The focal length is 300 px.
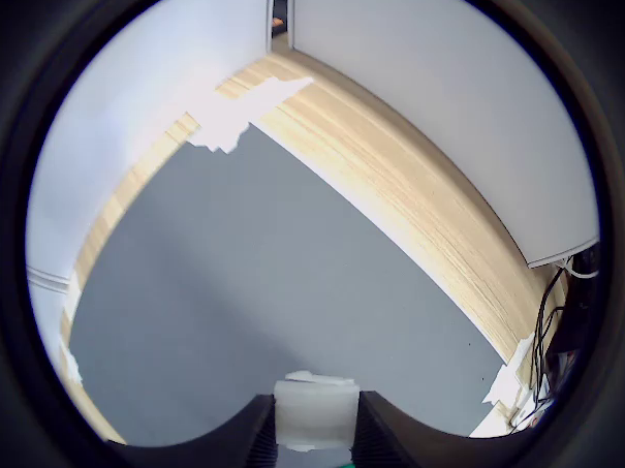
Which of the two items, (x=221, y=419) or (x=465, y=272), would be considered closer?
(x=221, y=419)

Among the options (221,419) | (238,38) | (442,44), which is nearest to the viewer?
(442,44)

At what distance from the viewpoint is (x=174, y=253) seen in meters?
0.193

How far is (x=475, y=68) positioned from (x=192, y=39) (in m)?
0.210

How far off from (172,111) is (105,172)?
84 mm

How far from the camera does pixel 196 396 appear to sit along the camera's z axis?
0.552 ft

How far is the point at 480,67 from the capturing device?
0.358 feet

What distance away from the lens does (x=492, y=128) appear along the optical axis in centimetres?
14.9

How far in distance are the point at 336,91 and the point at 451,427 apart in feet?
1.090

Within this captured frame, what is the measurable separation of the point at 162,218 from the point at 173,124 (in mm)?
93

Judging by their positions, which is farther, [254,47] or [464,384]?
[254,47]

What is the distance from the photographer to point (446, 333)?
0.620 feet

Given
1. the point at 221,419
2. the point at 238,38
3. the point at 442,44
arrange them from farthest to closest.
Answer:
the point at 238,38
the point at 221,419
the point at 442,44

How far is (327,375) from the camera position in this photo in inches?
7.01

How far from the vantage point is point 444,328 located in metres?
0.190

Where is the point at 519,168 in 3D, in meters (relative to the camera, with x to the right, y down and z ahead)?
(0.156, -0.051, 0.151)

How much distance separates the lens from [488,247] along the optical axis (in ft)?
0.681

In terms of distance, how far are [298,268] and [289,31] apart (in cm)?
23.5

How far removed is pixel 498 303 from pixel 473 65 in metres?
0.200

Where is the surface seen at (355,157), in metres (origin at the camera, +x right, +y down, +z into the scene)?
(0.033, -0.059, 0.217)

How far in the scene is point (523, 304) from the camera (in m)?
0.196

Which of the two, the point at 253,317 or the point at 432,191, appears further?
the point at 432,191

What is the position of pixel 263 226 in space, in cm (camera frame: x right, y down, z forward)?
(-3.3, -0.5, 20.1)
